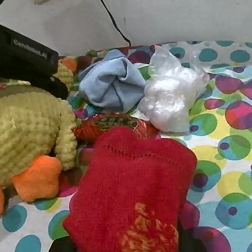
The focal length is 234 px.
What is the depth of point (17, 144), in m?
0.15
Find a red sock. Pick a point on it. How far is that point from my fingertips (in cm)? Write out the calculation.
Where the fingertips would meet: at (128, 224), depth ≈ 12.9 cm
Red sock: at (138, 201), depth ≈ 8.9 cm
Forward = object depth - fingertip depth = 8.9 - 12.9 = -4.0 cm
Right of the fingertips ≈ 0.3 cm
Down from the fingertips ≈ -2.1 cm
Distance = √(forward² + right² + down²) = √((-4.0)² + 0.3² + (-2.1)²) = 4.5 cm
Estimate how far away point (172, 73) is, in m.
0.17
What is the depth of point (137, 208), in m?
0.09
